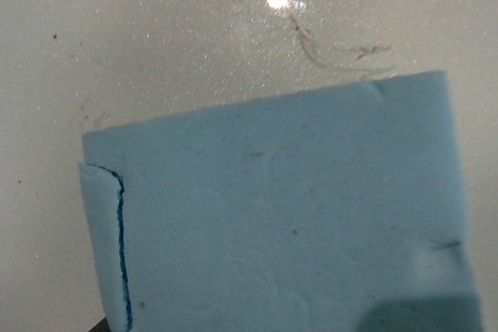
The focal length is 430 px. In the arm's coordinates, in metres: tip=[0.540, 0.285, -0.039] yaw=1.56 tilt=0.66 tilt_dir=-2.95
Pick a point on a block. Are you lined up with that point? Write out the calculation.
Block: at (283, 276)
Going straight down, the gripper lands at: (327, 279)
Offset right in the image ≈ -0.004 m
Offset up in the image ≈ 0.004 m
Image right, in the arm's axes = (cos(yaw), sin(yaw)) = (cos(1.56), sin(1.56)) = (0.011, 1.000)
Image up, in the arm's axes = (-sin(yaw), cos(yaw)) = (-1.000, 0.011)
Move = offset right * image right + offset up * image up = -0.004 * (0.011, 1.000) + 0.004 * (-1.000, 0.011) = (-0.004, -0.004) m
New position = tip + move = (0.540, 0.285) + (-0.004, -0.004) = (0.536, 0.281) m
Distance to move = sqrt((-0.004)^2 + (-0.004)^2) = 0.006 m
Lined up (within 0.02 m)? 0.006 < 0.02, so yes
